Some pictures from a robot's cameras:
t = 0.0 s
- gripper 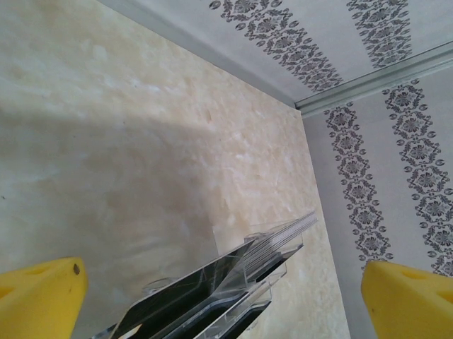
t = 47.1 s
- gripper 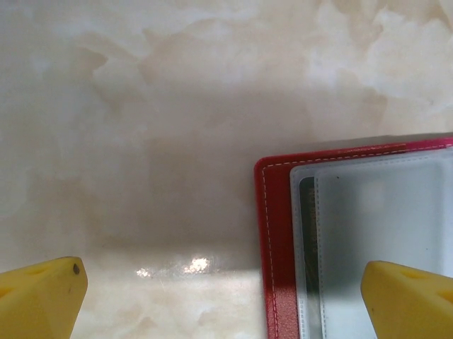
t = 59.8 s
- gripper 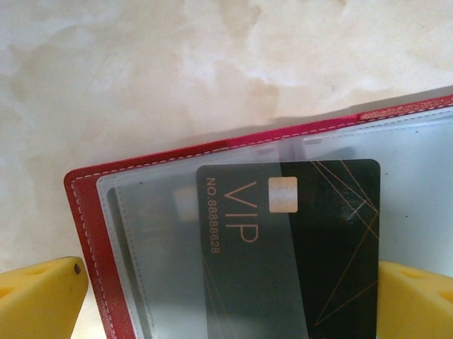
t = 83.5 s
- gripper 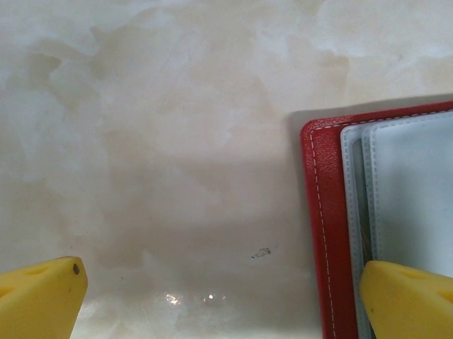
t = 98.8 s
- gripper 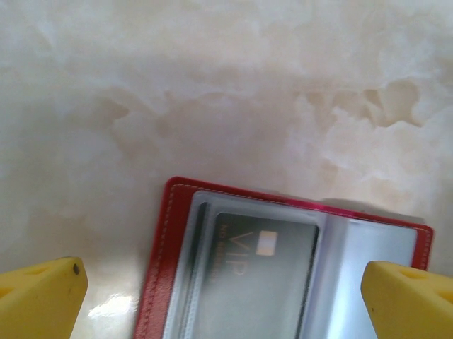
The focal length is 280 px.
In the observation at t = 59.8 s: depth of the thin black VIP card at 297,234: 8.3 centimeters.
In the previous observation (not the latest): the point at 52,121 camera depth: 10.7 centimeters.
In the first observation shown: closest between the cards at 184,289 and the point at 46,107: The cards at 184,289.
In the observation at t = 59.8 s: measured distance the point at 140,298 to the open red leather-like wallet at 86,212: 3.5 centimeters.
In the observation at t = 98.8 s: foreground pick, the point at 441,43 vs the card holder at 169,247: The card holder at 169,247.
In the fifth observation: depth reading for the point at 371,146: 15.3 centimeters.
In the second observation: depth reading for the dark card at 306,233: 10.6 centimeters.
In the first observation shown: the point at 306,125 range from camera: 72.2 centimeters.
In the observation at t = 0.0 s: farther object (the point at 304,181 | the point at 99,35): The point at 304,181.
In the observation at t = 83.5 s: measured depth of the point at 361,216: 9.5 centimeters.
